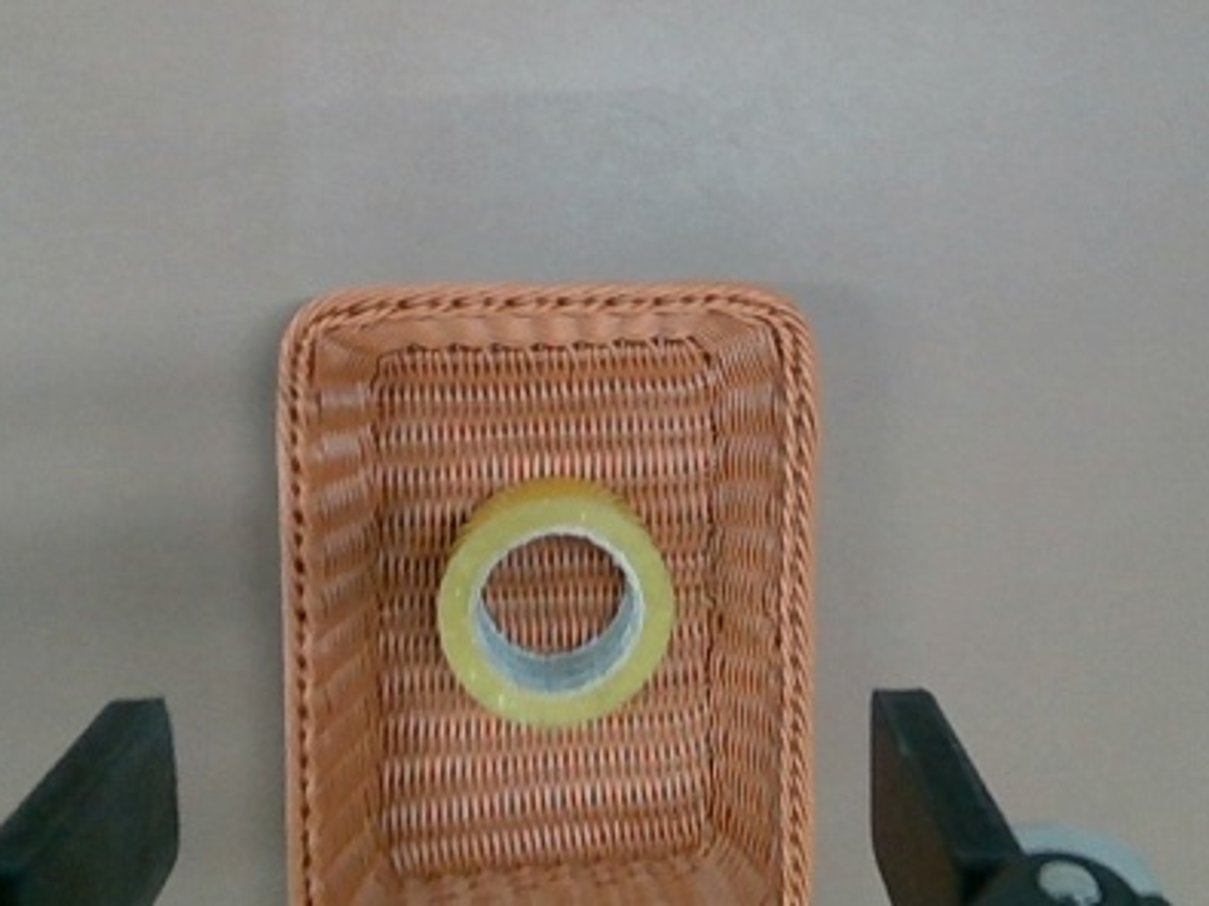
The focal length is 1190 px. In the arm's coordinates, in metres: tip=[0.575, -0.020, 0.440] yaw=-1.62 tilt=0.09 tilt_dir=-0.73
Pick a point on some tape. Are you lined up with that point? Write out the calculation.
Tape: at (549, 690)
Where the gripper would land: (524, 363)
Offset right in the image ≈ 0.009 m
Offset up in the image ≈ -0.155 m
Image right, in the arm's axes = (cos(yaw), sin(yaw)) = (cos(-1.62), sin(-1.62)) = (-0.049, -0.999)
Image up, in the arm's axes = (-sin(yaw), cos(yaw)) = (0.999, -0.049)
Move = offset right * image right + offset up * image up = 0.009 * (-0.049, -0.999) + (-0.155) * (0.999, -0.049) = (-0.155, -0.001) m
New position = tip + move = (0.575, -0.020) + (-0.155, -0.001) = (0.420, -0.021) m
Length of the move = sqrt((-0.155)^2 + (-0.001)^2) = 0.155 m
Lined up (within 0.02 m)? 0.155 >= 0.02, so no
